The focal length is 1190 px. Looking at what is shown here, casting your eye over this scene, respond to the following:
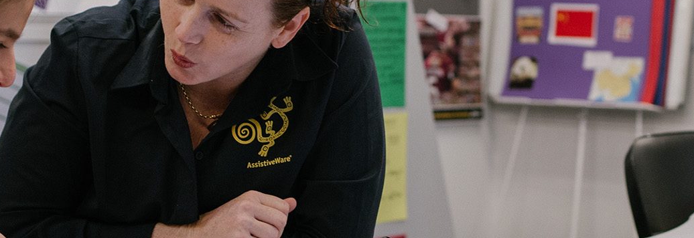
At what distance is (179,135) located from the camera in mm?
1587

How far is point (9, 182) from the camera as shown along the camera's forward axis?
1.57 m

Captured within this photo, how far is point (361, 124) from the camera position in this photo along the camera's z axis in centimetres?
169

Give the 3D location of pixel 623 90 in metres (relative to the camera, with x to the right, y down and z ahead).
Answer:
(1.09, -0.11, 4.63)

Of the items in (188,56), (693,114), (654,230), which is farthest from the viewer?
(693,114)

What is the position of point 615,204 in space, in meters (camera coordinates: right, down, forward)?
(1.10, 0.35, 4.83)

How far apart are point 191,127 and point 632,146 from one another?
125 cm

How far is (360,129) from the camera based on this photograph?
169cm

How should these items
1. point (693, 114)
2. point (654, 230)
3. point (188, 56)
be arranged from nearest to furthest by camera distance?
point (188, 56)
point (654, 230)
point (693, 114)

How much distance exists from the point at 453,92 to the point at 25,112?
11.5 ft

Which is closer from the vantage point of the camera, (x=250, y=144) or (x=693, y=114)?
(x=250, y=144)

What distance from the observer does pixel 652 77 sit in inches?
179

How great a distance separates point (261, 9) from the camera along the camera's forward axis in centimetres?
149

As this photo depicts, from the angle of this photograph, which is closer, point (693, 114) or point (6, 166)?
point (6, 166)

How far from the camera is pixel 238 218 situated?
60.1 inches

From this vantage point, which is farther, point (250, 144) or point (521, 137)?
point (521, 137)

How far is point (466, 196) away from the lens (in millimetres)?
5123

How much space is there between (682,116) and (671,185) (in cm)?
211

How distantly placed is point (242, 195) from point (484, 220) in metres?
3.73

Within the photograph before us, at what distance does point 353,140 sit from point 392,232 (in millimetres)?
1912

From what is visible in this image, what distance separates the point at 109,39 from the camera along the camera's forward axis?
1.62 m

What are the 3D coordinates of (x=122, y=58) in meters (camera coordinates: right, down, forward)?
(-0.30, -0.08, 1.61)

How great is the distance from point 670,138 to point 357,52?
4.11ft
